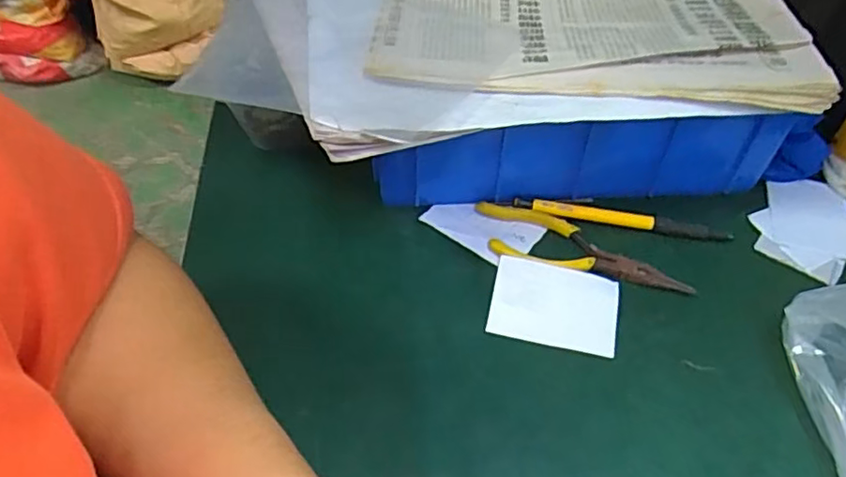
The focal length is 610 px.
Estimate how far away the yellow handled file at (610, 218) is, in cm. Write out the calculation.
Opposite edges: (513, 200), (734, 236)
True span across the view ≈ 15.0 cm
Apparent span = sqrt((734 - 513)^2 + (236 - 200)^2) = 224 px
Distance = focal length * true span / apparent span = 610 * 15.0 / 224 = 40.8 cm
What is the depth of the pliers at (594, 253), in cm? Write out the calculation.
Opposite edges: (489, 243), (694, 289)
True span across the view ≈ 13.5 cm
Apparent span = sqrt((694 - 489)^2 + (289 - 243)^2) = 210 px
Distance = focal length * true span / apparent span = 610 * 13.5 / 210 = 39.2 cm
